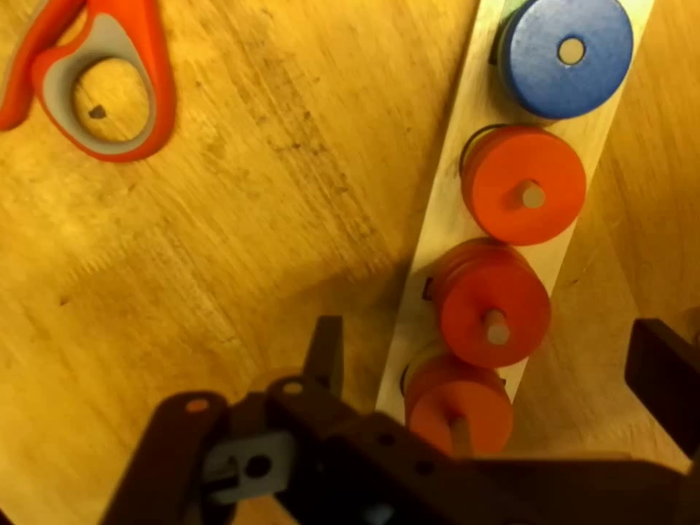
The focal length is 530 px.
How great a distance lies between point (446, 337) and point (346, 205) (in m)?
0.06

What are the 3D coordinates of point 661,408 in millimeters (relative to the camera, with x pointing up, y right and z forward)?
(-39, 83, 137)

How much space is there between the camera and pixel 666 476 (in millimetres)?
88

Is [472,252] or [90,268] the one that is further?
[90,268]

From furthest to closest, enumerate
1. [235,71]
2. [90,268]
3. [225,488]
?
[90,268] > [235,71] > [225,488]

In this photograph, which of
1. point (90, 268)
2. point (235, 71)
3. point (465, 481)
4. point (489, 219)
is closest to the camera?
point (465, 481)

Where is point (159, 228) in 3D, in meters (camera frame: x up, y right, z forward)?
(0.013, -0.072, 0.208)

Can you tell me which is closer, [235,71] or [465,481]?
[465,481]

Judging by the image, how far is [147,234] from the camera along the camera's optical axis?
209 mm

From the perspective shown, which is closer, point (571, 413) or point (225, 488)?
point (225, 488)

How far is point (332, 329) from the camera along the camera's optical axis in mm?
145

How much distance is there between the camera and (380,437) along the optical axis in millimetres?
92

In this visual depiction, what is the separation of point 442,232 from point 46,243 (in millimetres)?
151

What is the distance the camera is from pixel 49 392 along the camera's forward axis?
23.5 centimetres

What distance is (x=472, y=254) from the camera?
0.17 metres

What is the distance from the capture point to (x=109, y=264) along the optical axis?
0.21 meters

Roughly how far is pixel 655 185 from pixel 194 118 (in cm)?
16.8

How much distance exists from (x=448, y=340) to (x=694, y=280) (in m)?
0.11

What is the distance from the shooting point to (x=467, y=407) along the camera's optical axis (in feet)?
0.57

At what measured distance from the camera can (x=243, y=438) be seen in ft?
0.36

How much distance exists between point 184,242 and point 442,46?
0.12 m

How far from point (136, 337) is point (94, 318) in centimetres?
1.8

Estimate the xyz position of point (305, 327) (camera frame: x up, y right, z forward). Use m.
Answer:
(-0.026, -0.017, 0.216)
